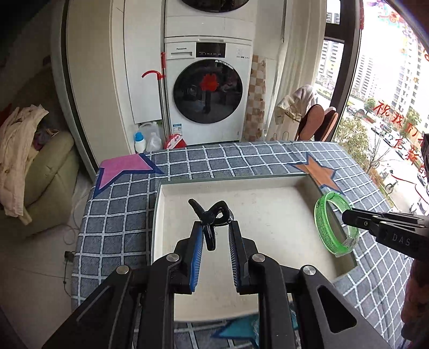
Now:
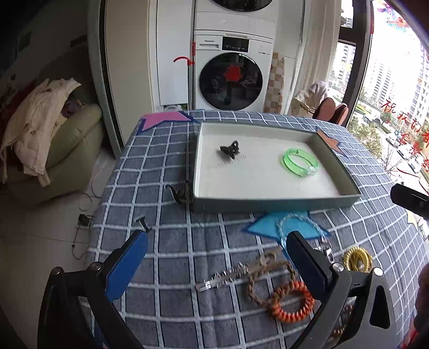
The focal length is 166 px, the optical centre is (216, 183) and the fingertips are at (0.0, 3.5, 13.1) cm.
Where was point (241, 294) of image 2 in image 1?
out of view
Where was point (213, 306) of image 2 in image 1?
out of view
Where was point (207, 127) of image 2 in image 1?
[168, 188]
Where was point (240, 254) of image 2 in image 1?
out of view
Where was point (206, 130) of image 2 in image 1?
[167, 192]
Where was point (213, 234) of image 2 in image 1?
[182, 340]
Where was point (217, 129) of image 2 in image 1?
[179, 189]
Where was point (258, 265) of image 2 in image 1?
out of view
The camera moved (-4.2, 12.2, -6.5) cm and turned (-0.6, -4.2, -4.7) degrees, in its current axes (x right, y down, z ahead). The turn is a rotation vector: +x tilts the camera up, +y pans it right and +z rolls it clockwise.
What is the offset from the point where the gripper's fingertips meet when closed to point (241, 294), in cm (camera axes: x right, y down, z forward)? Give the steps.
Same point in image 1: out of view, so can't triangulate
Estimated depth ~ 14.9 cm
Right of the camera ~ 2.7 cm
Down from the camera ~ 12.0 cm
From the fingertips = (right, down, depth) - fingertips = (2.7, 12.0, 14.9) - (0.0, 3.5, 13.1) = (2.7, 8.5, 1.8) cm
Between the fingers? no
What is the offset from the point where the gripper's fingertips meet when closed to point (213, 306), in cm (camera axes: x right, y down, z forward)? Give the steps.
Same point in image 1: out of view, so can't triangulate
Estimated depth ~ 13.9 cm
Right of the camera ~ -0.3 cm
Down from the camera ~ 12.9 cm
From the fingertips = (right, down, depth) - fingertips = (-0.3, 12.9, 13.9) - (0.0, 3.5, 13.1) = (-0.3, 9.4, 0.8) cm
Between the fingers? no
